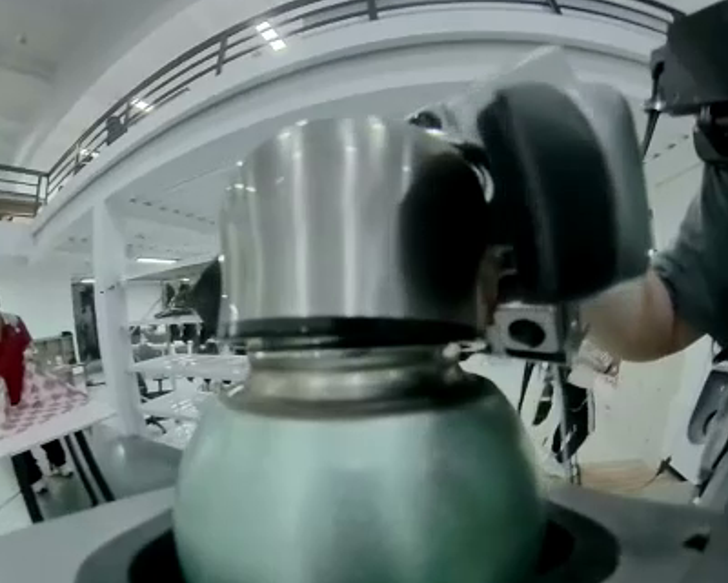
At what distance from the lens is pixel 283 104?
156.7cm

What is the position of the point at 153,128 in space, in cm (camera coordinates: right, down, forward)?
(-159.2, -134.4, 173.2)

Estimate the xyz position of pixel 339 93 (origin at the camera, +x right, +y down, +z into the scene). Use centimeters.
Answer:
(-13.5, -116.1, 148.5)

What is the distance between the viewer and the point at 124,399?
79.76 inches

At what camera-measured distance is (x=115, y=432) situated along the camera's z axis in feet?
6.844

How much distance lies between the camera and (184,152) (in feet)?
5.794

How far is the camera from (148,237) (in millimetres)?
4206

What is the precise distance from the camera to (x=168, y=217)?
336.9cm

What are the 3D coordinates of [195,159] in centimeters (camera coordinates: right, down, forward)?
(-128.0, -107.4, 190.3)

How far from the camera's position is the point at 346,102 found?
1.535m

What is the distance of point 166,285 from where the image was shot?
270.1 cm

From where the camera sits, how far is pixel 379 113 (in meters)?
1.672
